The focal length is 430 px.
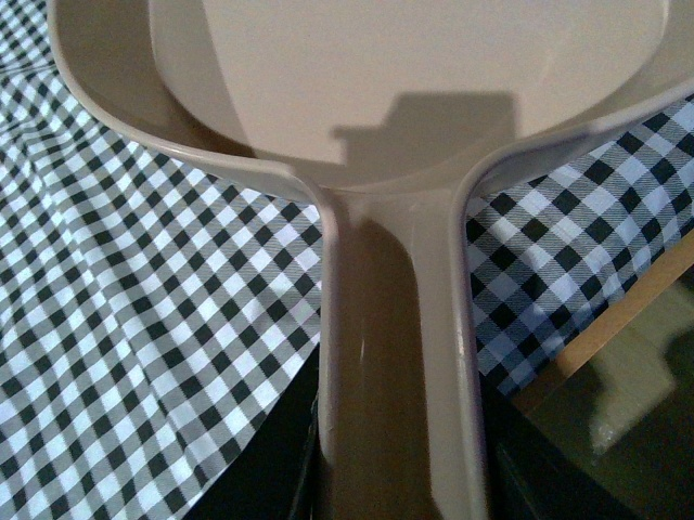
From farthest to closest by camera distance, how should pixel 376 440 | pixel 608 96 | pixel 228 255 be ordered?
1. pixel 228 255
2. pixel 608 96
3. pixel 376 440

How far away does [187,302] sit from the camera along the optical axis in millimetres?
261

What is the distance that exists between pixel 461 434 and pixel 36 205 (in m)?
0.355

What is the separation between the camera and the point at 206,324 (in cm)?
25.3

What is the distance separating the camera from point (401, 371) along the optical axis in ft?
0.288

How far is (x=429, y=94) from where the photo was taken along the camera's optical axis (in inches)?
6.40

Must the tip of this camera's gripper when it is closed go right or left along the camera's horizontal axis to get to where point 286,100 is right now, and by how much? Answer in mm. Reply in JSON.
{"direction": "left", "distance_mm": 33}

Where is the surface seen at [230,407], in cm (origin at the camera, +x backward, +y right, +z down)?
(-23.3, -6.2, 7.6)

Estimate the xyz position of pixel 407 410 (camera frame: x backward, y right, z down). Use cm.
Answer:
(-8.5, 1.2, 2.8)

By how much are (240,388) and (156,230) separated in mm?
123

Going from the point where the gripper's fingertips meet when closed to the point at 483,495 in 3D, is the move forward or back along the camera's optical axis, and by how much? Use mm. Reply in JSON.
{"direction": "back", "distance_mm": 32}

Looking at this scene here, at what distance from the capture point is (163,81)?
7.14 inches

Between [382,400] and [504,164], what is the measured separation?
5.3 centimetres

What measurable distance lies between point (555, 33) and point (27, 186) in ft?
1.188

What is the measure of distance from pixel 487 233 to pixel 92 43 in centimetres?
18.9

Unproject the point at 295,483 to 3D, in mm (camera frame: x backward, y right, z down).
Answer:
(-64, -8, 32)

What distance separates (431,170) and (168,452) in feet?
0.655

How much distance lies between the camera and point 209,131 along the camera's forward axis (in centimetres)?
17.6

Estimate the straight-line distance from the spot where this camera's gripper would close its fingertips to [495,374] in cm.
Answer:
13.0

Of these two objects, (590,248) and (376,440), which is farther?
(590,248)

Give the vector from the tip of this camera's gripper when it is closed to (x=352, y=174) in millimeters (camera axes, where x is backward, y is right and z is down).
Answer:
(-58, -6, -55)

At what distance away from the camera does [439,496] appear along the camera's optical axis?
77 millimetres

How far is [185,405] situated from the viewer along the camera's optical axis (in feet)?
0.778

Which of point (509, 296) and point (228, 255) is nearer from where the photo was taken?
point (509, 296)

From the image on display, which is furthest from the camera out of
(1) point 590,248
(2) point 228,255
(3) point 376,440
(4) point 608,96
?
(2) point 228,255

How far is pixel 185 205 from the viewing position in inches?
11.25

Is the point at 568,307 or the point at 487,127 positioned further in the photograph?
the point at 568,307
